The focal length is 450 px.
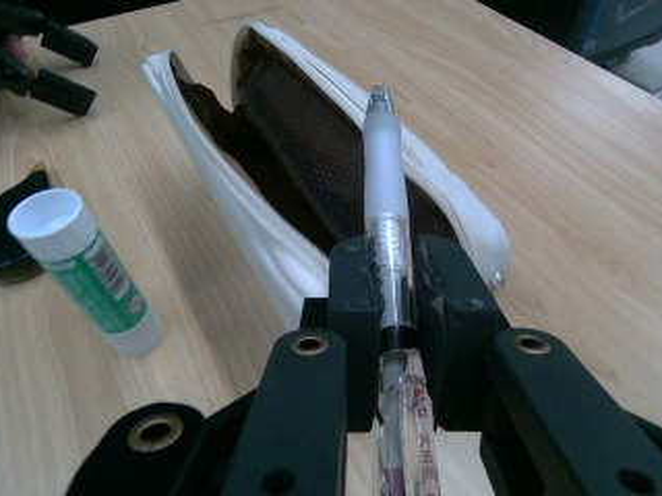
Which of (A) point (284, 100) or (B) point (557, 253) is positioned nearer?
(A) point (284, 100)

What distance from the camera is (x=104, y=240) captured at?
191mm

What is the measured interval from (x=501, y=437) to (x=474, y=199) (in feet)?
0.338

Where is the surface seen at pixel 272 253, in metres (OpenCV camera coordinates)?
(-0.020, 0.002, 0.155)

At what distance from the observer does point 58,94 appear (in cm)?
35.1

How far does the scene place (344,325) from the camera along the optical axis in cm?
7.7

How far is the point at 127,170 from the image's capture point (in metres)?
0.331

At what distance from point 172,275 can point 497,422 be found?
0.230 m

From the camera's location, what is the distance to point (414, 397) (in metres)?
0.085

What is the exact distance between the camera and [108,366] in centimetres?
23.4

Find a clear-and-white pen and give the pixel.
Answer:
(385, 187)

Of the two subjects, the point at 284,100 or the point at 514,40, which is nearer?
the point at 284,100

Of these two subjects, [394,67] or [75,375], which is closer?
[75,375]

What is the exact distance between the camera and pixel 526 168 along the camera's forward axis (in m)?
0.318

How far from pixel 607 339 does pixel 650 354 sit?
0.022 metres

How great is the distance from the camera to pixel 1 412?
0.222 metres

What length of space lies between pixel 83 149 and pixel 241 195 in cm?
24.7

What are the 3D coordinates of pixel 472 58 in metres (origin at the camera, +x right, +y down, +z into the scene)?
(0.135, -0.180, 0.419)
